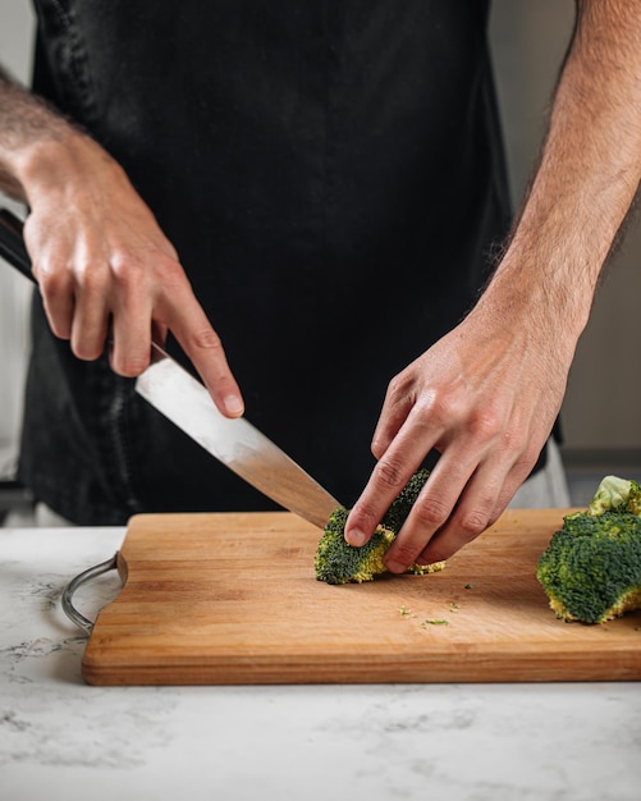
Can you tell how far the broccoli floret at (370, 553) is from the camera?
88.1 centimeters
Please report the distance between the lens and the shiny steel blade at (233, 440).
98.4 centimeters
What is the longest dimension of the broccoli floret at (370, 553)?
8.4 centimeters
